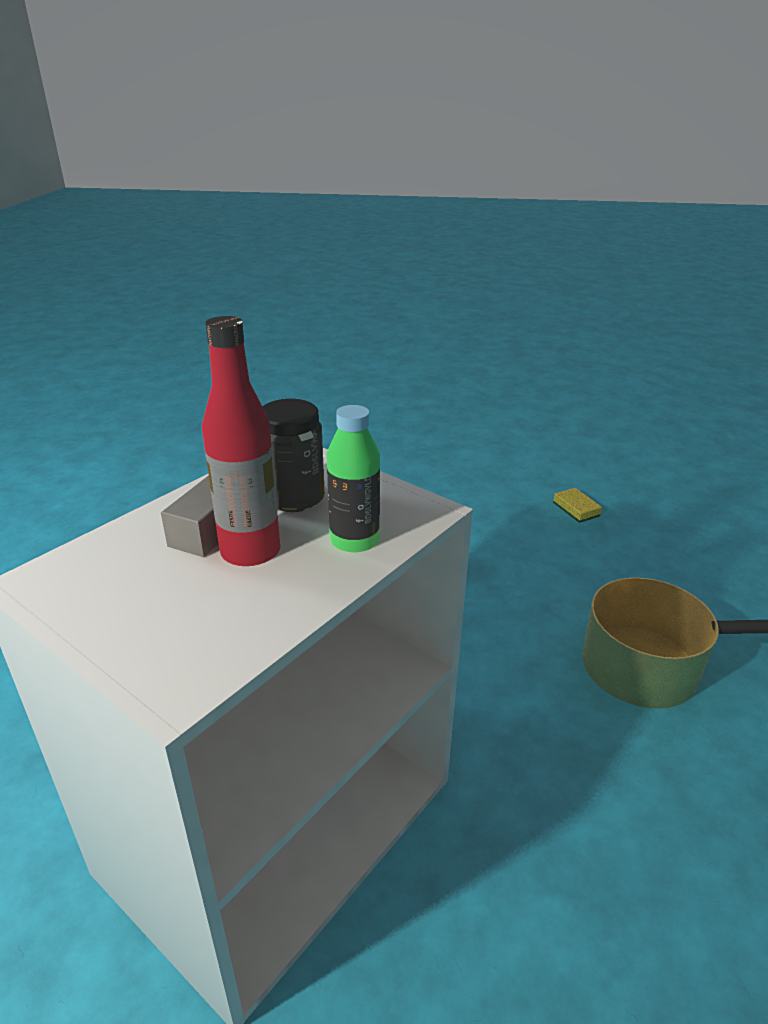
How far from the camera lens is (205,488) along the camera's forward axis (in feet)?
2.368

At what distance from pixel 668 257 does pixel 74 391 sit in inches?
118.94

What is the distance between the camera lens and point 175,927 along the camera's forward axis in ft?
2.398

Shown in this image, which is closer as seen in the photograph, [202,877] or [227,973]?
[202,877]

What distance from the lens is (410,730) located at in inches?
39.81

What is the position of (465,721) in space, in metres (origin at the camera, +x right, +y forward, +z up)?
(0.130, 1.124, -0.334)

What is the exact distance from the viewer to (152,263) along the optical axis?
11.443 feet

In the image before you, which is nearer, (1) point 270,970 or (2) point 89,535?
(2) point 89,535

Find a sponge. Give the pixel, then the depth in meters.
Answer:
[577, 505], 1.612 meters

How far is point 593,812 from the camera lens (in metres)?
0.992

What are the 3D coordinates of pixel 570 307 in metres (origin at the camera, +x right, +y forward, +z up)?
(0.779, 2.949, 0.854)

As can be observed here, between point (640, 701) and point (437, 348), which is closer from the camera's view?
point (640, 701)

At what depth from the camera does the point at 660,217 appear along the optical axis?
4577 millimetres

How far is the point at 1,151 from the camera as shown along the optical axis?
4.566 meters

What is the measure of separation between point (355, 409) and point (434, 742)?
542 mm

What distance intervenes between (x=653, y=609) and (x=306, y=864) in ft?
2.442

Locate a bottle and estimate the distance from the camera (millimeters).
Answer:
(353, 482), 660 millimeters

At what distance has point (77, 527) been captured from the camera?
1.568 metres

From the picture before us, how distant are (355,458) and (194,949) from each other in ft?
1.728
